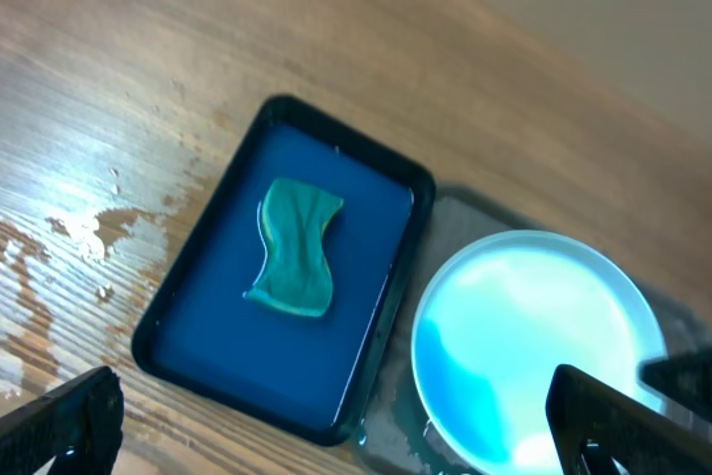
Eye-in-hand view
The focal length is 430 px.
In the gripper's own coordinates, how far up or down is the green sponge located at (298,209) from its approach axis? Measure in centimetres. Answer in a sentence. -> In gripper coordinates, the vertical correction needed to align with the green sponge located at (298,209) is 7.2 centimeters down.
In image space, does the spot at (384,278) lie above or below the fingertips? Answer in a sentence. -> The spot at (384,278) appears above the fingertips in the 2D image.
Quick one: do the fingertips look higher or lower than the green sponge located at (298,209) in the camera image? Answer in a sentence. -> In the camera image, the fingertips appear lower than the green sponge located at (298,209).
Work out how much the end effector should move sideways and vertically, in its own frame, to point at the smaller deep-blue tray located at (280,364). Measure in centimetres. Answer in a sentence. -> To center the smaller deep-blue tray located at (280,364) on the tool axis, the gripper moves 4.7 centimeters left and 18.7 centimeters down.
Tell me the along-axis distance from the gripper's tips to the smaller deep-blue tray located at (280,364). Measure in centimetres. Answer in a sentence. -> The along-axis distance from the fingertips to the smaller deep-blue tray located at (280,364) works out to 21.1 centimeters.
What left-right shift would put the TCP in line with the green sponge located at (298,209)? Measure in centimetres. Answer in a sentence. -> Measured left/right from the fingertips, the green sponge located at (298,209) sits 3.2 centimeters left.
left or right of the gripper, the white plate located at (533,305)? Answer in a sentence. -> The white plate located at (533,305) is positioned to the gripper's right.
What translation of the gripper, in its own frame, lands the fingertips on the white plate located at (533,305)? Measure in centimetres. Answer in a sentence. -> In the end effector's own frame, reaching the white plate located at (533,305) takes a move of 15.1 centimeters right, 11.7 centimeters down and 19.9 centimeters forward.
